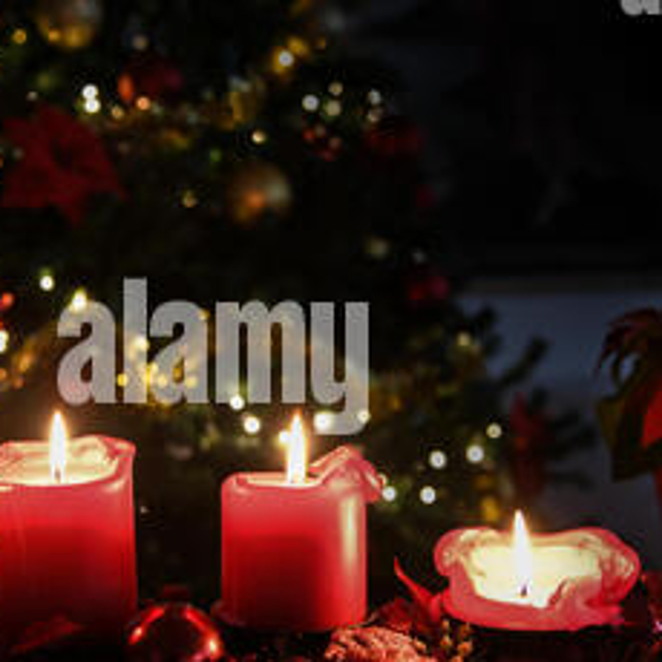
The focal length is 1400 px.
the surface at (53, 548) ↔ the surface at (450, 554) distance = 187 millimetres
distance between the red ornament ball at (174, 643) and the surface at (274, 525) = 77 millimetres
depth at the red ornament ball at (174, 643) = 602 millimetres
